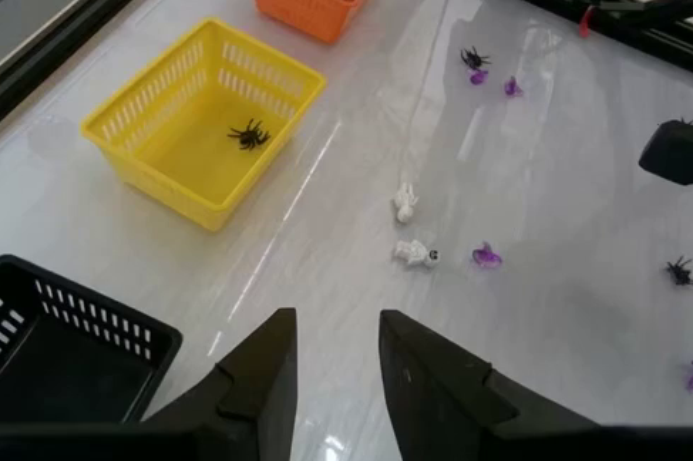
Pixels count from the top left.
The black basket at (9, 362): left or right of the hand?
left
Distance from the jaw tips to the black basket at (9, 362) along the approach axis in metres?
0.135 meters
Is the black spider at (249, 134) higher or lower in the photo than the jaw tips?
higher
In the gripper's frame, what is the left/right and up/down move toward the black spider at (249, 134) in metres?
left: 0.052 meters; up: 0.015 meters
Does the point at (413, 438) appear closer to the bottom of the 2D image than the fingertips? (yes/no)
yes
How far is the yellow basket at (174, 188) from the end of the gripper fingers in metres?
0.211 meters
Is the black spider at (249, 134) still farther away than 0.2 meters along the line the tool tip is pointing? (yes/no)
yes
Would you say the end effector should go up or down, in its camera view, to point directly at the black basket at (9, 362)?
down
